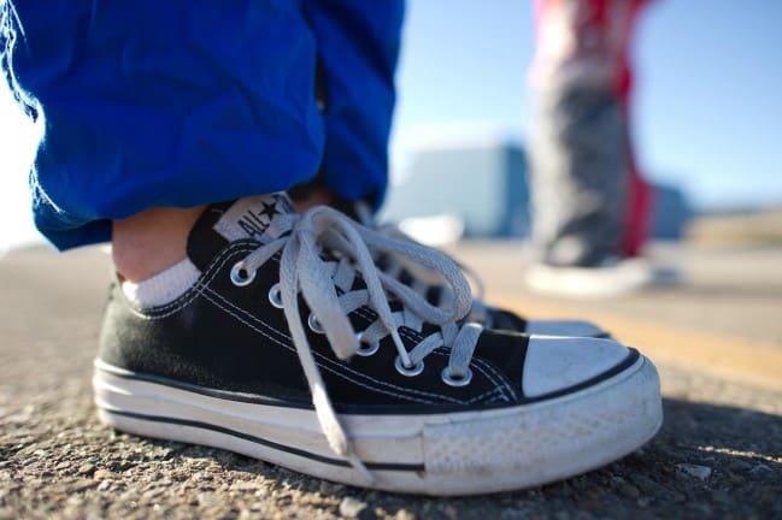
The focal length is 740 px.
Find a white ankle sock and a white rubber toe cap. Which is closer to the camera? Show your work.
White ankle sock: pixel (163, 285), depth: about 40.0 cm
White rubber toe cap: pixel (566, 362), depth: about 34.7 cm
Depths: 34.7 < 40.0
Answer: white rubber toe cap
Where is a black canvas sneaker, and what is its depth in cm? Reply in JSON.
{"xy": [359, 367], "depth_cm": 35.6}
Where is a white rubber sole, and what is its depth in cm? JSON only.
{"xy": [406, 438], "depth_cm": 33.2}
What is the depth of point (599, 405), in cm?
33.1
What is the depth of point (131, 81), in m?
0.374
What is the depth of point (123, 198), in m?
0.376
